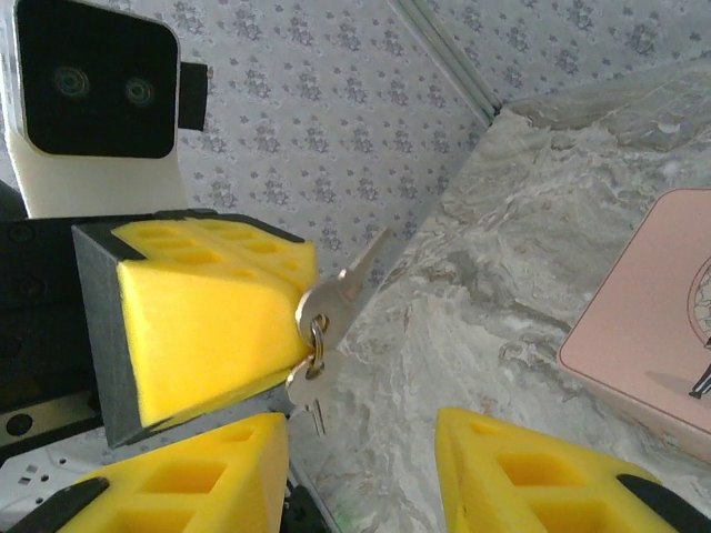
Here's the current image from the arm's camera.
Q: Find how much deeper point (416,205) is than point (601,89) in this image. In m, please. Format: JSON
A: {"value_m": 0.22}
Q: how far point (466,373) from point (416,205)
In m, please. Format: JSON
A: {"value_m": 0.43}
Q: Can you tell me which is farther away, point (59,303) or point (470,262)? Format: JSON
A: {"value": "point (470,262)"}
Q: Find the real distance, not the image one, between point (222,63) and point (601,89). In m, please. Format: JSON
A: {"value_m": 0.57}
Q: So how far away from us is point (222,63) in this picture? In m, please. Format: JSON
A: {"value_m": 0.67}
